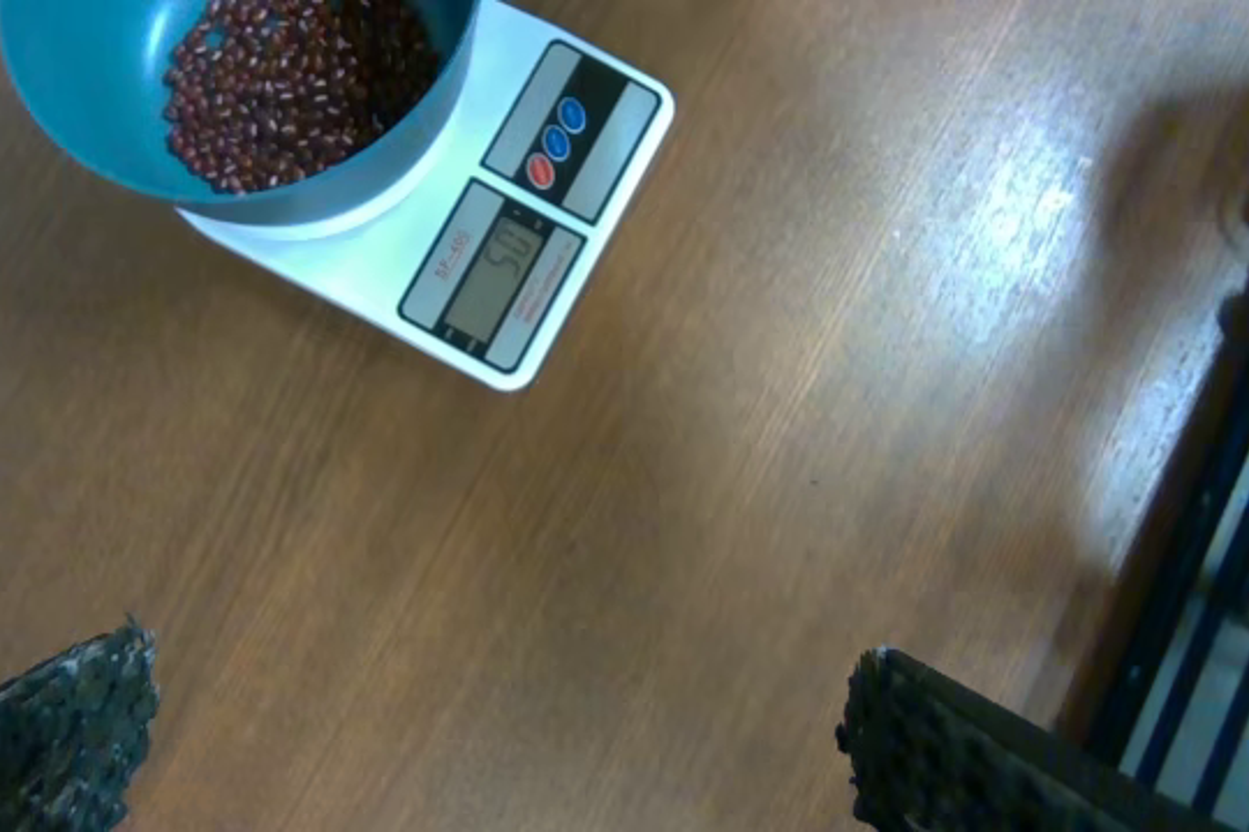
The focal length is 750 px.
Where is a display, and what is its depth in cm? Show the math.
Pixel: (507, 255)
Edges: (465, 331), (524, 226)
Size in the image = √((524 − 465)² + (331 − 226)²) = 120 px
Physical size ≈ 5.2 cm
Depth = focal length × physical size / size in the image = 750 × 5.2 / 120 = 32.5 cm
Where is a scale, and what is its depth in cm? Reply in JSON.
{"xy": [456, 262], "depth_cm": 31.5}
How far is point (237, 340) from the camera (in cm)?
33.6
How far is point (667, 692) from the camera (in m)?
0.303
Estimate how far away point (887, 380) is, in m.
0.319
